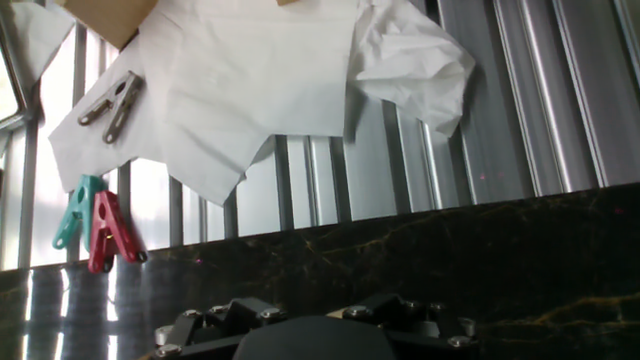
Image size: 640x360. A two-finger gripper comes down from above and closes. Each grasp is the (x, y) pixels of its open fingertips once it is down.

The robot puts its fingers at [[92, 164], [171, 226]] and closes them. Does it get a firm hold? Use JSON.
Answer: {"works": false, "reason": "slips"}

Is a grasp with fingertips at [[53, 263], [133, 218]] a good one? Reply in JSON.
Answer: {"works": true}

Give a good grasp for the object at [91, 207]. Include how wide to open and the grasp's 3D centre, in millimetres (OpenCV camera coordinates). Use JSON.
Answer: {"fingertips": [[89, 286], [120, 180]], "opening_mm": 77, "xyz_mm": [-157, 41, 327]}

